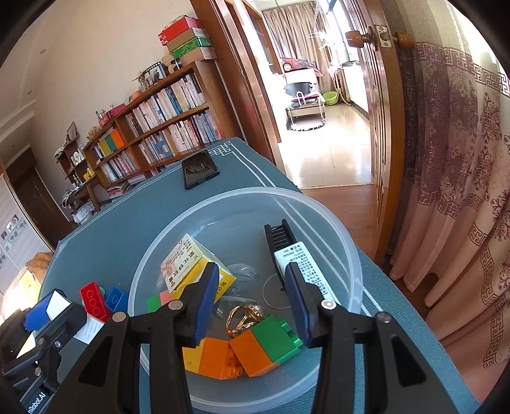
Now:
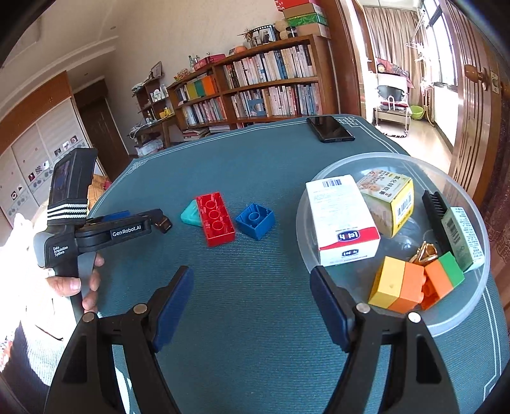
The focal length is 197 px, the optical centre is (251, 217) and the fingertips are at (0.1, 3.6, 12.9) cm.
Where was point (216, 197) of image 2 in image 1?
[92, 286]
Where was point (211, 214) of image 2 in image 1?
[90, 302]
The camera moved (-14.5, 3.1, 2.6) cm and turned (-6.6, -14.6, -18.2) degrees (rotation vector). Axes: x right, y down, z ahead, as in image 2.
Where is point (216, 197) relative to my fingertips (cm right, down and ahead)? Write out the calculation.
Match in image 1: (92, 286)
Lens distortion: too large to triangulate
Depth by eye ~ 24.0 cm
Right of the camera ~ -4.3 cm
Down from the camera ~ -2.6 cm
From the fingertips = (right, down, depth) - fingertips = (-4.3, -2.6, 24.0) - (0.1, 3.6, 12.9) = (-4.4, -6.2, 11.1) cm
Would the fingertips close on that exact spot? no
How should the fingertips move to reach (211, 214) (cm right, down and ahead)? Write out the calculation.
Match in image 1: (90, 302)
Lens distortion: too large to triangulate
Depth by eye ~ 22.4 cm
Right of the camera = (x - centre x) * depth / focal length = (211 - 251) * 22.4 / 197 = -4.5 cm
Down from the camera = (y - centre y) * depth / focal length = (214 - 217) * 22.4 / 197 = -0.3 cm
From the fingertips = (right, down, depth) - fingertips = (-4.5, -0.3, 22.4) - (0.1, 3.6, 12.9) = (-4.6, -3.9, 9.5) cm
Would the fingertips close on that exact spot? no
